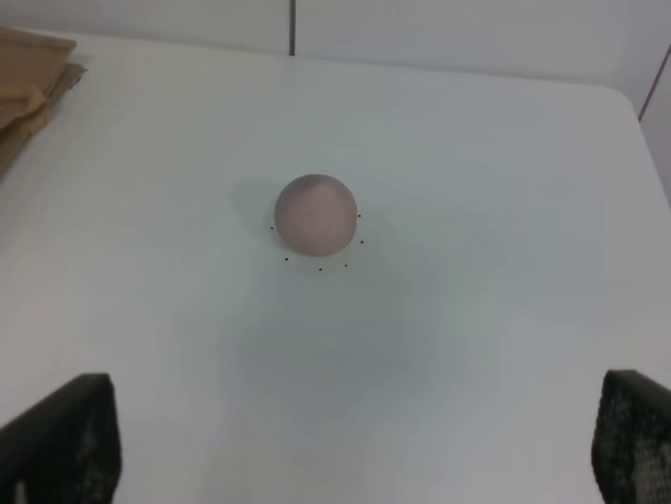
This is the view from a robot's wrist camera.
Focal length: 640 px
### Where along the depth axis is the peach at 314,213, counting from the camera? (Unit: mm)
483 mm

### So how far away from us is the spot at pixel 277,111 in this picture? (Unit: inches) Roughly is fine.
25 in

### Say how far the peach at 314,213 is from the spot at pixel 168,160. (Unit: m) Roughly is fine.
0.18 m

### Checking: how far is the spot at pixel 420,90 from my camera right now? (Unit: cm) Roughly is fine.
68 cm

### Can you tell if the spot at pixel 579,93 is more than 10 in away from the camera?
yes

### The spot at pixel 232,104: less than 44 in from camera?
yes

